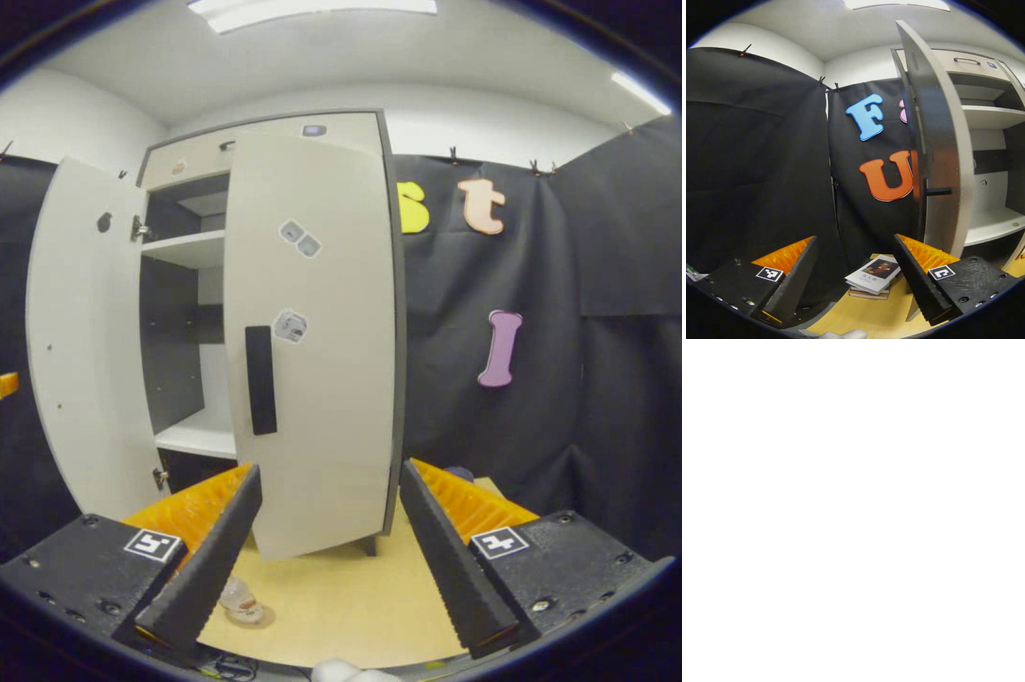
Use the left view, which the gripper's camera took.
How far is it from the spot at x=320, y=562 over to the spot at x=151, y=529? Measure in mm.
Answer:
Approximately 699 mm.
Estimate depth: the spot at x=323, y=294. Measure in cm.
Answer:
About 40.6 cm from the camera.
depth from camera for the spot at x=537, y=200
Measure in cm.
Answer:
It's roughly 88.2 cm from the lens.
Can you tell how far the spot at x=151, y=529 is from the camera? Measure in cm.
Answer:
7.0 cm, roughly.
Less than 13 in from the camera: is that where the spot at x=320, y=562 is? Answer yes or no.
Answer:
No.
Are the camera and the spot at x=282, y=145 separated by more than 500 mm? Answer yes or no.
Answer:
No.
